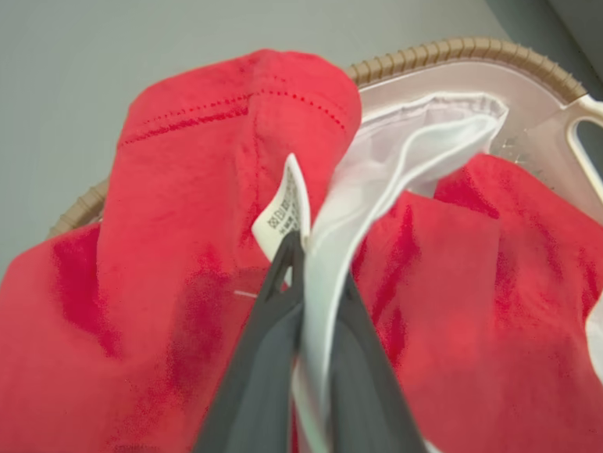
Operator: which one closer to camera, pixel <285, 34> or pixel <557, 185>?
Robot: Pixel <557, 185>
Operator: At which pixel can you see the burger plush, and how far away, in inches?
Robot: Not in the image
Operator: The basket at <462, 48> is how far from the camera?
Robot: ~7.6 inches
